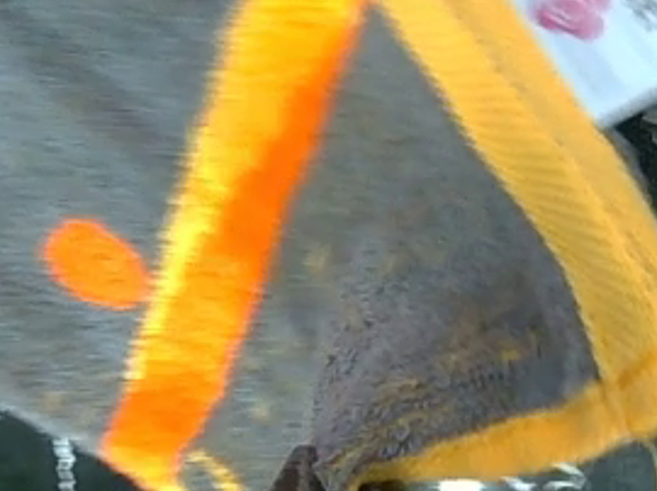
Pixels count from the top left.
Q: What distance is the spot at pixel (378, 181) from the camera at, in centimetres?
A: 14 cm.
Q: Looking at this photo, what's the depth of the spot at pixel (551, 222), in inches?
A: Close to 5 in.
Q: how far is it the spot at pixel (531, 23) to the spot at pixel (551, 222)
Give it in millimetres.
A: Looks like 31 mm.
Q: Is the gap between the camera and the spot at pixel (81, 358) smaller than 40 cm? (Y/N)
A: Y
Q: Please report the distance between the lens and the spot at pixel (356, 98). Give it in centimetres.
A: 14 cm, roughly.
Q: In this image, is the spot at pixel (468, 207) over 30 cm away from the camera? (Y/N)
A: N
